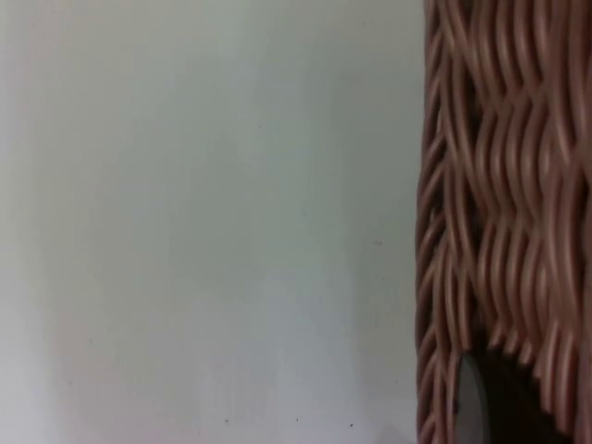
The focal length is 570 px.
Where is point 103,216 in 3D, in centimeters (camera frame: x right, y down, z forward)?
(-7.9, -0.6, 22.8)

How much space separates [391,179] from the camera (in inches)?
11.71

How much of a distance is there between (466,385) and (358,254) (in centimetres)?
18.6

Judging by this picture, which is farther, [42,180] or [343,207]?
[343,207]

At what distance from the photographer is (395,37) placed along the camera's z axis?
0.303 meters

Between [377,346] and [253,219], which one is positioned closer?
[253,219]

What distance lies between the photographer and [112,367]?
0.227 m

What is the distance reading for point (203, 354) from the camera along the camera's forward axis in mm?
245

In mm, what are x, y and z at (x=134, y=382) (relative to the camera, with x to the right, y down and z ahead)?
(-67, 61, 231)

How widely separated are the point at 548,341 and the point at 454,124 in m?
0.053

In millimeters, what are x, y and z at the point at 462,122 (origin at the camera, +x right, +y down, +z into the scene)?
(35, -24, 123)

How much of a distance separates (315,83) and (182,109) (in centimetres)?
7.0

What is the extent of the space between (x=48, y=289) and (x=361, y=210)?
14.8cm

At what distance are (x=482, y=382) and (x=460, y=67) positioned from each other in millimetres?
66

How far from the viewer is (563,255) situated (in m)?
0.092

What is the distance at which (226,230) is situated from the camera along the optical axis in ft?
0.828

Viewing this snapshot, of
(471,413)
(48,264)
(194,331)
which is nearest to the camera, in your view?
(471,413)

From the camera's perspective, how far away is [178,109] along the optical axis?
0.805 ft

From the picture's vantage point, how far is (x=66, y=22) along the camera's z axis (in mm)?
226

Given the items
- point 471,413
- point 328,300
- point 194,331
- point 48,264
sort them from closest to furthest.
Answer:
point 471,413
point 48,264
point 194,331
point 328,300

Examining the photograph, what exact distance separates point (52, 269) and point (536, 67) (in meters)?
0.186

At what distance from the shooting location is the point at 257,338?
0.844ft

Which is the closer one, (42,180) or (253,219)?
(42,180)
